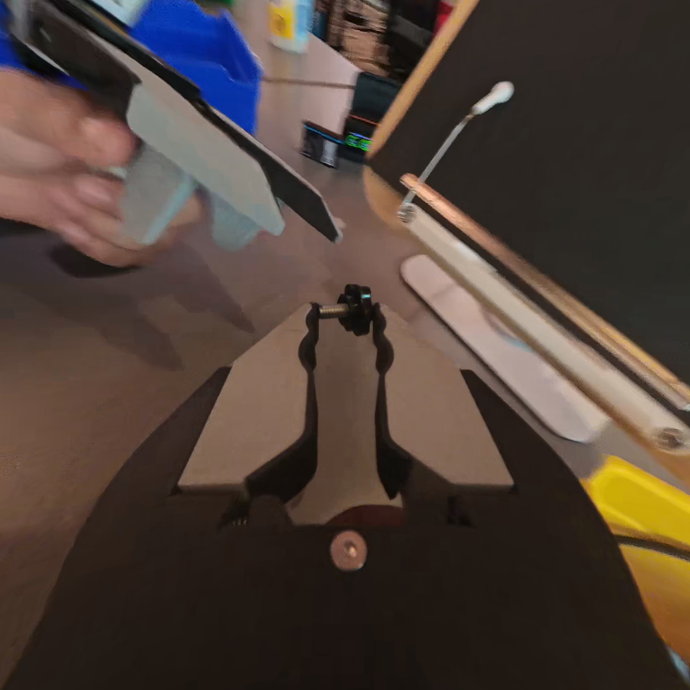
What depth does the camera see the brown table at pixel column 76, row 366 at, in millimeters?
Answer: 196
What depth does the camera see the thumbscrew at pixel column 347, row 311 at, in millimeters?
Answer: 132
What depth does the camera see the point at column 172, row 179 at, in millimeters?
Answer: 119
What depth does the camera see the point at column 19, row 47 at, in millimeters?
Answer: 140
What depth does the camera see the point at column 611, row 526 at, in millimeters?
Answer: 137
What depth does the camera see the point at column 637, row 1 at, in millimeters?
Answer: 156
